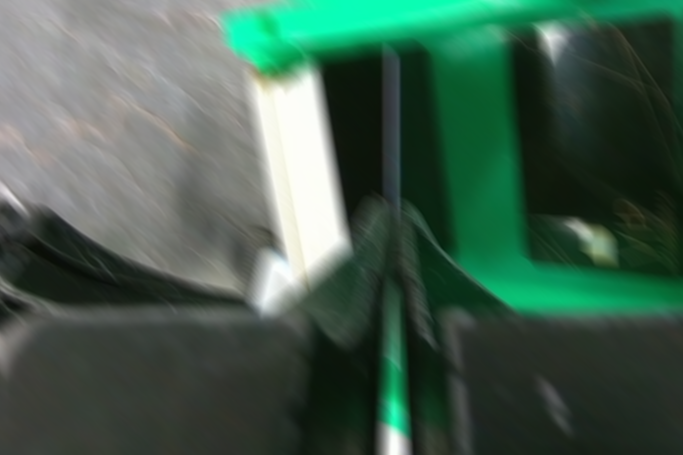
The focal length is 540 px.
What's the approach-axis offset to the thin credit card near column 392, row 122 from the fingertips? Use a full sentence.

Counting only the direction the gripper points, the thin credit card near column 392, row 122 is ahead of the jaw tips by 0.047 meters.

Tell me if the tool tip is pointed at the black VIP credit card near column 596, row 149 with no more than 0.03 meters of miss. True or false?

False

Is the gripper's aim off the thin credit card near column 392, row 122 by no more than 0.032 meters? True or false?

True

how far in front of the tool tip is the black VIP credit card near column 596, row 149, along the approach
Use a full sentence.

In the pointing direction, the distance still to close between the jaws and the black VIP credit card near column 596, row 149 is 0.031 meters.

